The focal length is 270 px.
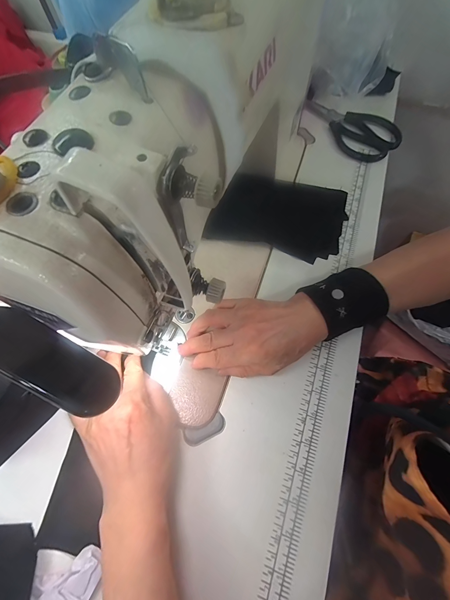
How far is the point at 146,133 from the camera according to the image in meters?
0.127

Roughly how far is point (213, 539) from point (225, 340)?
172 mm

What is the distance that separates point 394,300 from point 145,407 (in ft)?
0.917

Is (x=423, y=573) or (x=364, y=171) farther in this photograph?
(x=364, y=171)

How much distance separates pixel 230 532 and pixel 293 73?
0.548m

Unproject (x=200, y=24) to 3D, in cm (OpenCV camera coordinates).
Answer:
(-1.5, -16.5, 16.2)

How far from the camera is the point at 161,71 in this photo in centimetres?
13.6

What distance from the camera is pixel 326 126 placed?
0.454 meters

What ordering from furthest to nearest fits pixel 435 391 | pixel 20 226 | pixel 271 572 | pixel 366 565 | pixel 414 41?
pixel 414 41 → pixel 435 391 → pixel 366 565 → pixel 271 572 → pixel 20 226

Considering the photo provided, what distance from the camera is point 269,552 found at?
0.765ft

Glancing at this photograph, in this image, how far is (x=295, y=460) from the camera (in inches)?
10.36

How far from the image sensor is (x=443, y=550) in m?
0.188

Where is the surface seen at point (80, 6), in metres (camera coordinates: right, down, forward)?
(-0.128, -0.259, 0.238)

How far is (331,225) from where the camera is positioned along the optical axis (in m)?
0.364

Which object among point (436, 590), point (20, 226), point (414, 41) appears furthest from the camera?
point (414, 41)

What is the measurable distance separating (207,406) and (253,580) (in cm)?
14.2

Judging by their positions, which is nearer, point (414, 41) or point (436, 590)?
point (436, 590)

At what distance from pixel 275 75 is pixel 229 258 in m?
0.260

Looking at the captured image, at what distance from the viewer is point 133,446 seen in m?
0.224

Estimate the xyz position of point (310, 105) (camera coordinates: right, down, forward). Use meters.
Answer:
(0.153, -0.345, 0.480)

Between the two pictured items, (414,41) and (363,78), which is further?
(414,41)

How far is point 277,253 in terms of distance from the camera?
0.358 m

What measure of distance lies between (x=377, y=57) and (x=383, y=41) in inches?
0.73
